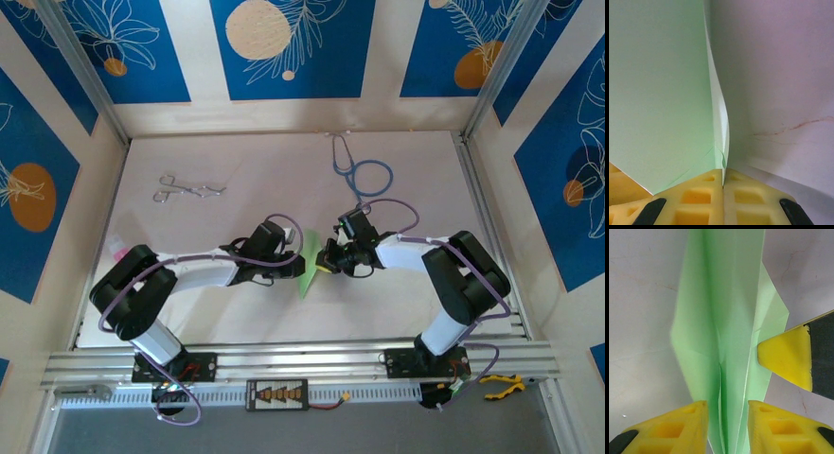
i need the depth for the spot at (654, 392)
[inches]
4.1

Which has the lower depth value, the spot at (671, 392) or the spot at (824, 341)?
spot at (824, 341)

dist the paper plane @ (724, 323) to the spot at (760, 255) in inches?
2.6

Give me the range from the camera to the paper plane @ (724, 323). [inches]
4.8

